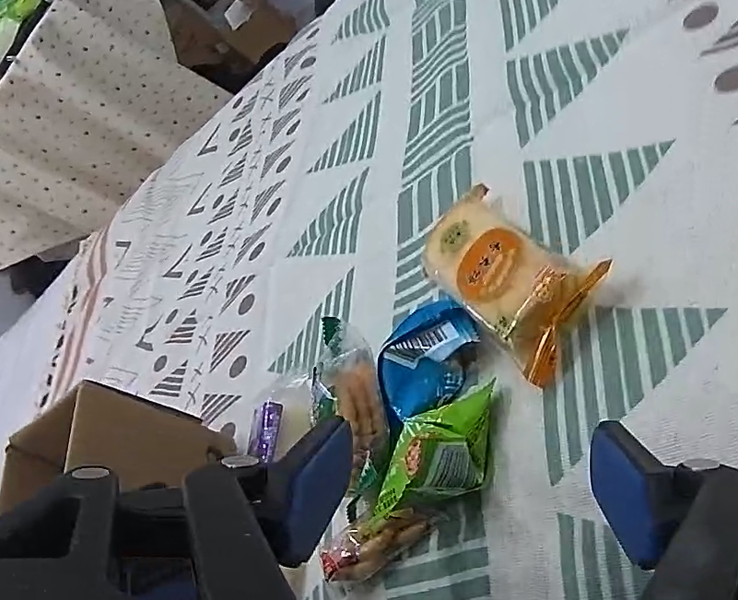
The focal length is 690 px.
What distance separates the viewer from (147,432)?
1.069 feet

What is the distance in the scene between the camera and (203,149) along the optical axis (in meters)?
0.73

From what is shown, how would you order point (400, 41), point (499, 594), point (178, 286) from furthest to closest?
point (178, 286), point (400, 41), point (499, 594)

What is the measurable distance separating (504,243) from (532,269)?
0.069ft

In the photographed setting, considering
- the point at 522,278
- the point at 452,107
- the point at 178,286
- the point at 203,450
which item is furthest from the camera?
the point at 178,286

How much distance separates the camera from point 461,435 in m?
0.23

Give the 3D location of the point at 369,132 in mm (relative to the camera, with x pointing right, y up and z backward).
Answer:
(-1, 111, -449)

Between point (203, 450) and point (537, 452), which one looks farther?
point (203, 450)

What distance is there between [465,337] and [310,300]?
0.506 feet

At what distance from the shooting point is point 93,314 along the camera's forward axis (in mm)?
789

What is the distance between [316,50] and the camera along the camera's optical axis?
610 mm

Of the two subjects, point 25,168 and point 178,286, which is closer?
point 178,286

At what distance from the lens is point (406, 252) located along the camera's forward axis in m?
0.35

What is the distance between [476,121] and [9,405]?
874 mm

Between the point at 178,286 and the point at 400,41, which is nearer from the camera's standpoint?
the point at 400,41

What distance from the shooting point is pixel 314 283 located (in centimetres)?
39.7

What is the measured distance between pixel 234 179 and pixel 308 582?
1.396ft

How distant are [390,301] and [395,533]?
125 mm

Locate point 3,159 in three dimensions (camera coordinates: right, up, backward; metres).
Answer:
(-0.560, 0.200, -0.920)

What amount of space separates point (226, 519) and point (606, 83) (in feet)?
0.89

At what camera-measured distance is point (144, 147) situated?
3.279 feet

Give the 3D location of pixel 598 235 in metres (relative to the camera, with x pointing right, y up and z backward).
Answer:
(0.088, 0.025, -0.252)

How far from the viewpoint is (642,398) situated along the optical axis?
0.670ft
